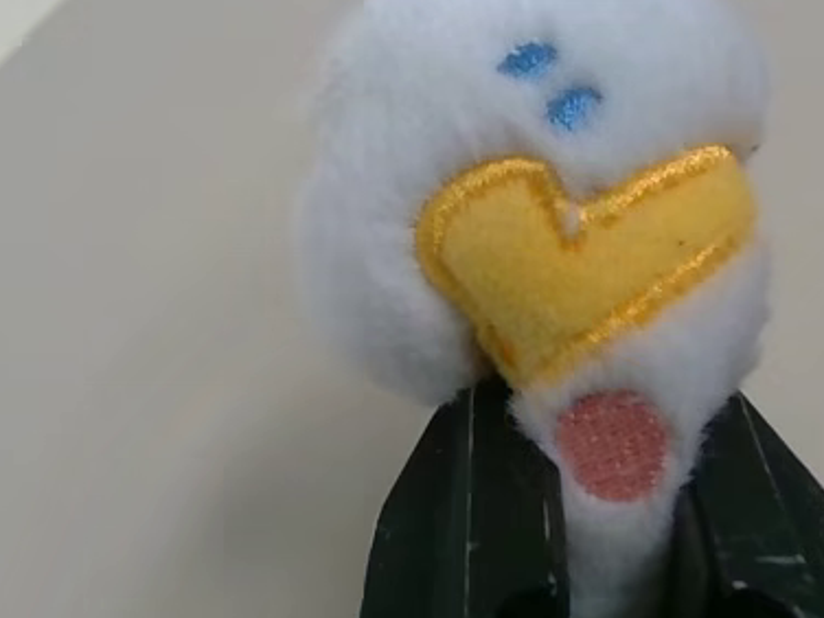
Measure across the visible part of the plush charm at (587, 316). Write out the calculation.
Actual span: about 4.2 cm
Opposite edges: (306, 275), (757, 341)
Span in the image = sqrt((757 - 306)^2 + (341 - 275)^2) = 456 px
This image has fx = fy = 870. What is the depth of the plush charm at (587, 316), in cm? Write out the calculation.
Depth = focal length * actual span / span in the image = 870 * 4.2 / 456 = 8.0 cm
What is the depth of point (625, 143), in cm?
7.5
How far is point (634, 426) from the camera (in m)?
0.071
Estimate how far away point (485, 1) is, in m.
0.078
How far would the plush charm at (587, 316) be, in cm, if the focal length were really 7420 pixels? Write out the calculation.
Depth = focal length * actual span / span in the image = 7420 * 4.2 / 456 = 68.3 cm
